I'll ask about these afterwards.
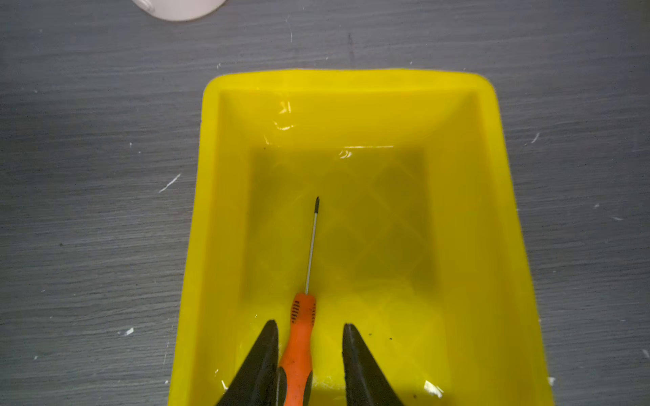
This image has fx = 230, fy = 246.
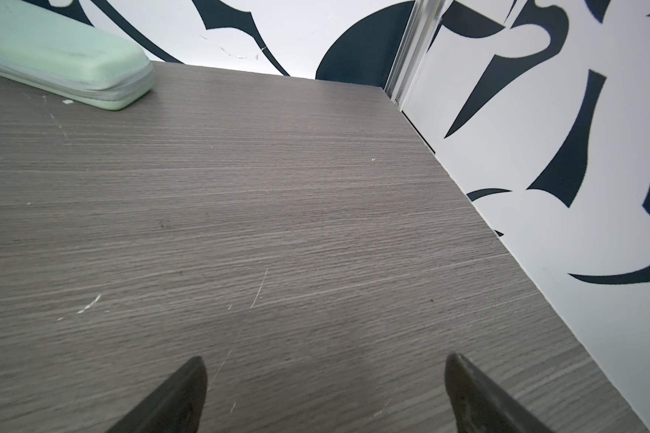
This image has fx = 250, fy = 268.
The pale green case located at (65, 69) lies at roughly 0.215 m from the camera.
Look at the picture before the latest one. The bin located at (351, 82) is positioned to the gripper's right.
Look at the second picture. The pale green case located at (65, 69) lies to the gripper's left.
